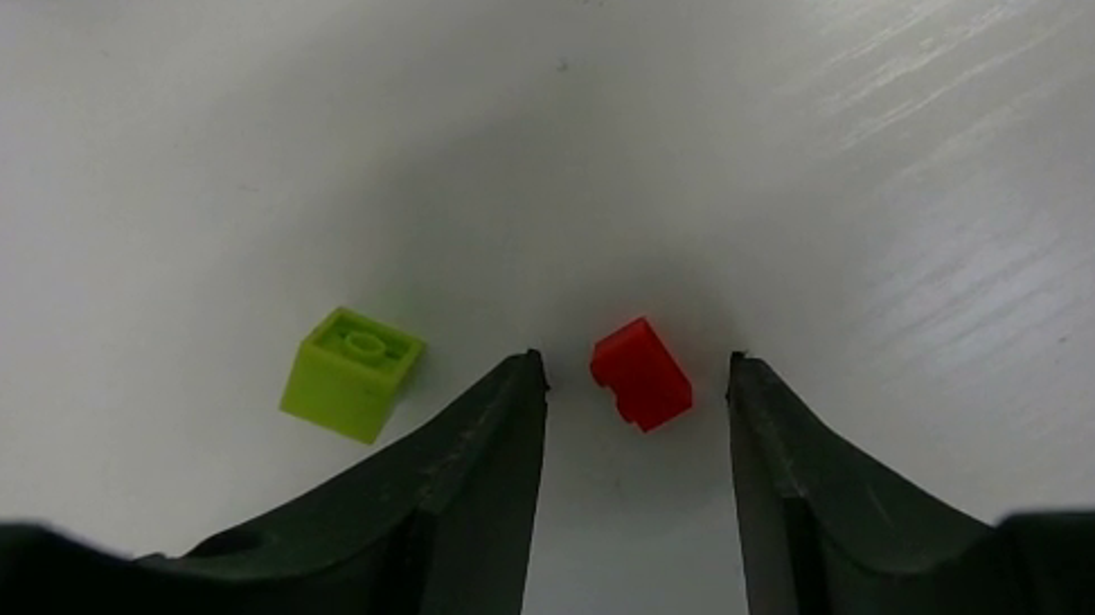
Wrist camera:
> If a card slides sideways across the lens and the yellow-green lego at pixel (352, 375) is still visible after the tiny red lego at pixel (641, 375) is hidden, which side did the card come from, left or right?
right
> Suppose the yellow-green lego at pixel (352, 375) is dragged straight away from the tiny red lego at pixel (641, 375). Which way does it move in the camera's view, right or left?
left
